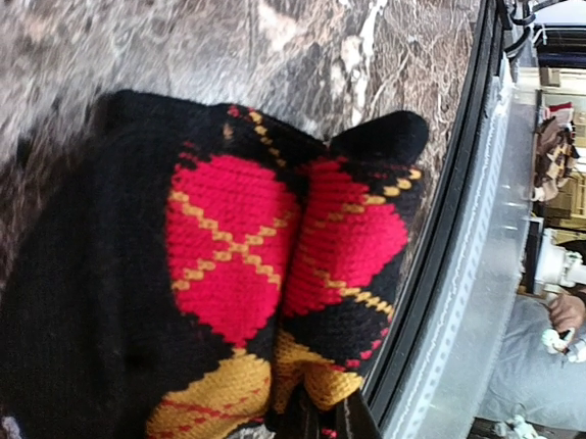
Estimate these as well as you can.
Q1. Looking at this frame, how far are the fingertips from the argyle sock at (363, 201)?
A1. About 0.059 m straight-line.

